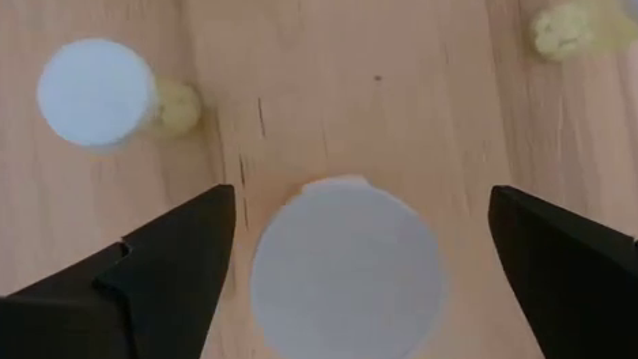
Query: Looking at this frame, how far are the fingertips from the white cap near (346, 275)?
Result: 19 millimeters
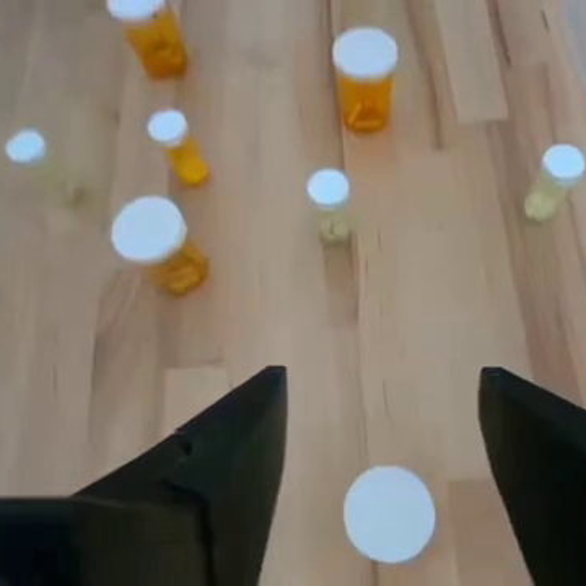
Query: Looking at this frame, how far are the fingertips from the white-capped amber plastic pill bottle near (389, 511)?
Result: 174 millimeters
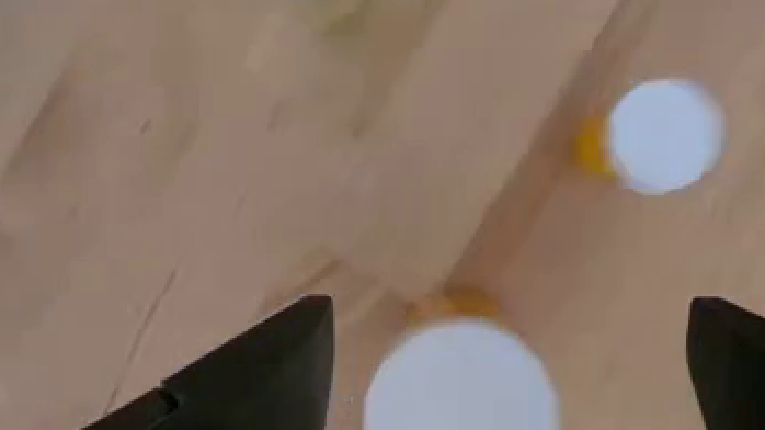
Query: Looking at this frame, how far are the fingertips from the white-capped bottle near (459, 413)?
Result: 59 millimeters
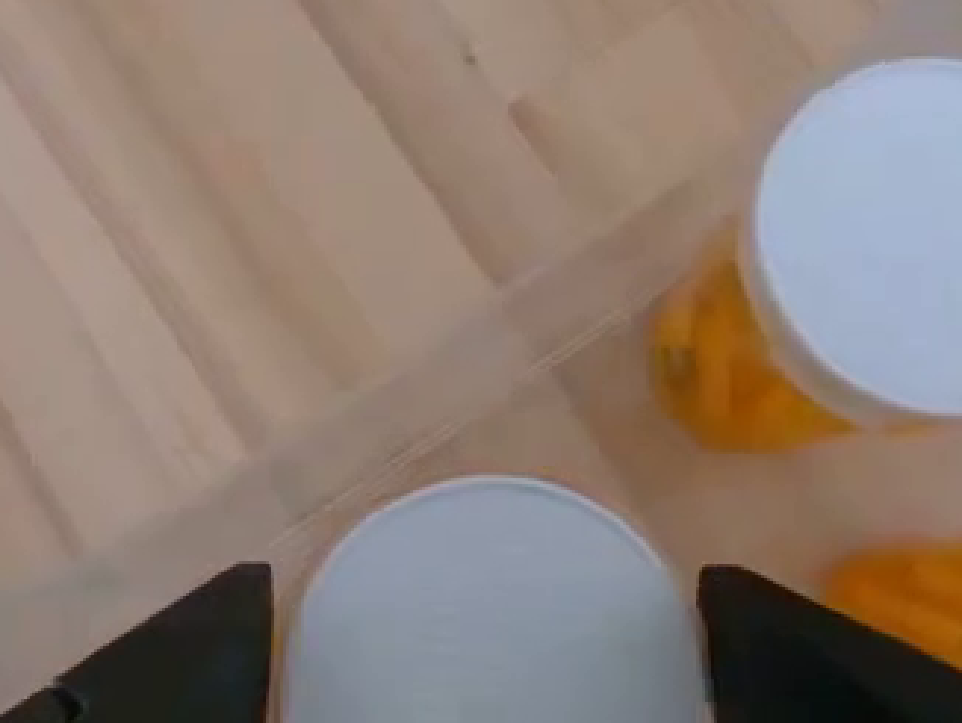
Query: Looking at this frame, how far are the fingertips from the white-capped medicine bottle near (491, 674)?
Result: 9 millimeters
